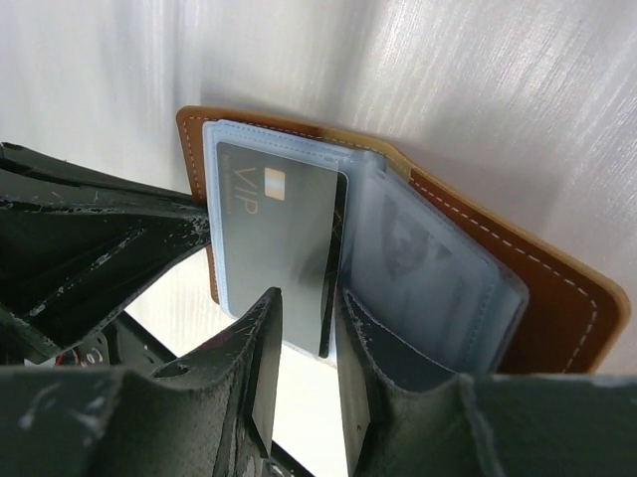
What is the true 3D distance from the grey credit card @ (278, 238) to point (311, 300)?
Roughly 1.1in
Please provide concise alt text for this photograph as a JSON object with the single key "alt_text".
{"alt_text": "Black gripper fingers close to a grey VIP card in an open brown wallet on a pale surface."}
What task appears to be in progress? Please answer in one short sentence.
The gripper appears to be inserting a card into a wallet or removing it from one.
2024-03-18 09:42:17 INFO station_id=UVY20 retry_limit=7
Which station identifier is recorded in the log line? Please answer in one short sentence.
The recorded station identifier is UVY20.
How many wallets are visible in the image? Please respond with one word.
One
